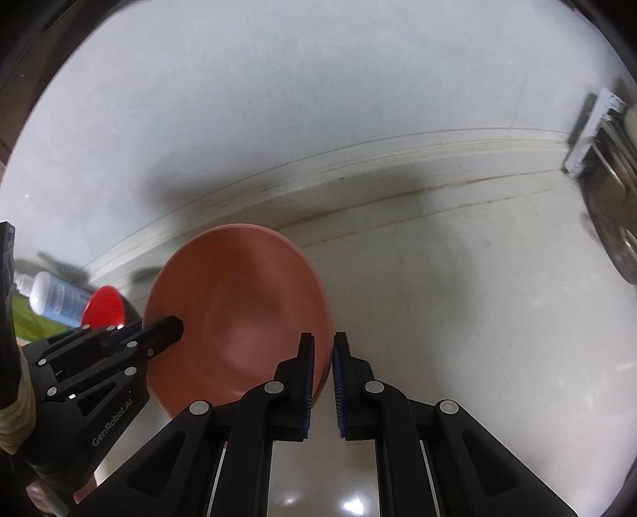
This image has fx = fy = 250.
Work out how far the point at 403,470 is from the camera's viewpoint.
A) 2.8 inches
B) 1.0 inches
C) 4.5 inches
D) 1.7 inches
D)

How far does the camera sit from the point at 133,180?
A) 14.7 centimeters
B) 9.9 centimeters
A)

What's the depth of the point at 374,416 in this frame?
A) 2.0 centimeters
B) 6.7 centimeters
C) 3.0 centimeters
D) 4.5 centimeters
B)

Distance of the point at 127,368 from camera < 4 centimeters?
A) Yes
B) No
B)

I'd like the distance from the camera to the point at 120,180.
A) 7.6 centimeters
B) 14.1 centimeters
B)

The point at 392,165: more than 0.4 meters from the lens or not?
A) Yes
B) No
B)

